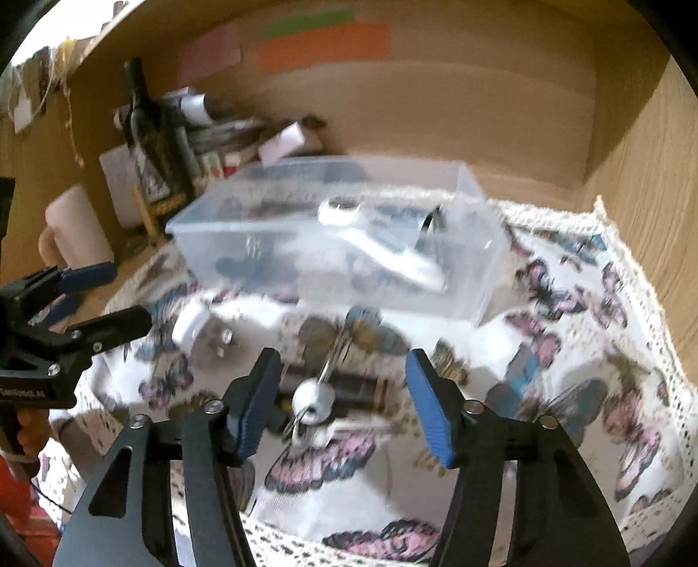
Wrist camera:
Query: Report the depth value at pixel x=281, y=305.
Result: The camera is 0.215 metres from pixel x=281, y=305.
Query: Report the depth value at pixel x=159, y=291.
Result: The camera is 0.242 metres from pixel x=159, y=291.
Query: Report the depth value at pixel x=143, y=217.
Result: The camera is 0.348 metres from pixel x=143, y=217.
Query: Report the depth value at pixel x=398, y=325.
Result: The camera is 0.190 metres from pixel x=398, y=325.
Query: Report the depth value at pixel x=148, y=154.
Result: The camera is 0.249 metres from pixel x=148, y=154.
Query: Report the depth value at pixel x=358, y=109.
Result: The camera is 0.331 metres from pixel x=358, y=109.
